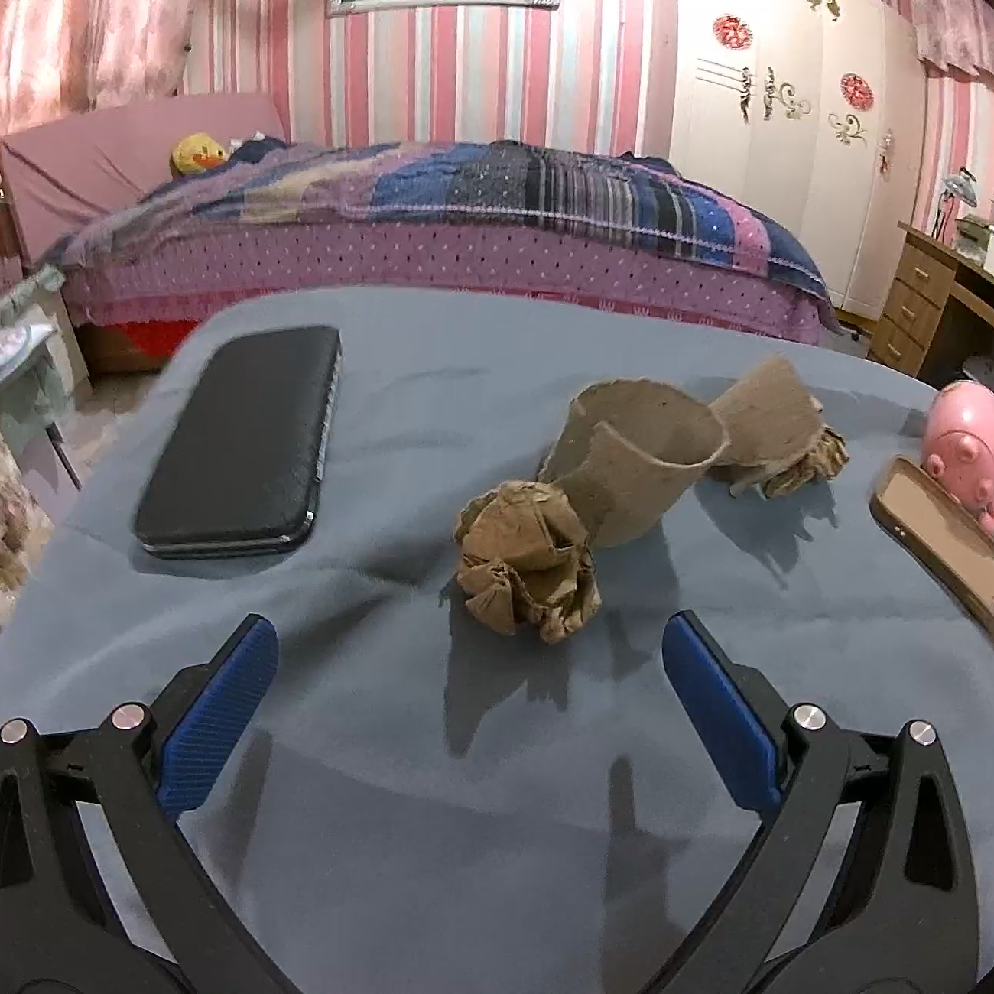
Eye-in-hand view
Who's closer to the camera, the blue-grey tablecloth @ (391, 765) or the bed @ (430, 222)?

the blue-grey tablecloth

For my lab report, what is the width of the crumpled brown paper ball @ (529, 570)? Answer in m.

about 0.041 meters

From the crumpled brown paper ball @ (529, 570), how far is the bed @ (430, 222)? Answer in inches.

about 35.3 inches

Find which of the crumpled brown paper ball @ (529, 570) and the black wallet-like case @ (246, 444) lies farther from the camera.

the black wallet-like case

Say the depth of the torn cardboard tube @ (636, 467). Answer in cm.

about 13.2 centimeters

